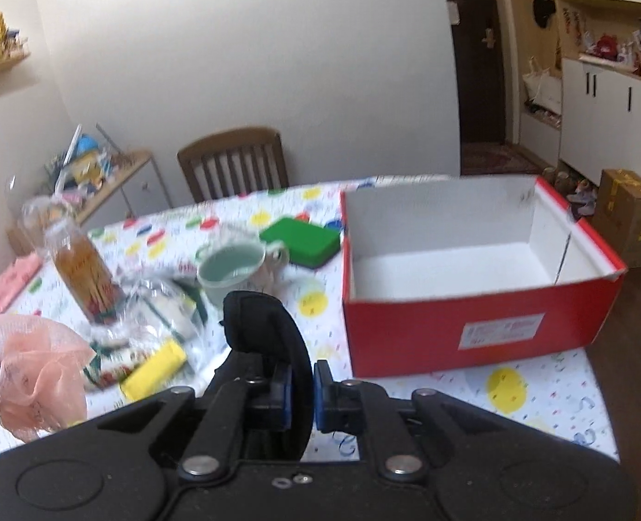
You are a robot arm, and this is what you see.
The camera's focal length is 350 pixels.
Q1. Quick check: how far is the spot at pixel x=371, y=445 from the spot at pixel x=61, y=369 (millimeters)? Digits only.
A1. 267

Q2. the depth at the spot at pixel x=61, y=369 (millimeters)? Digits only.
A2. 210

Q3. Estimate the camera's range to the spot at pixel x=371, y=445. Answer in millimeters. Digits only.
A3. 67

Q4. Depth to the spot at pixel x=401, y=109, please. Answer in millimeters. Digits only.
A4. 1205

Q5. What's the depth to the spot at pixel x=231, y=84 (millimeters)? Digits only.
A5. 1133

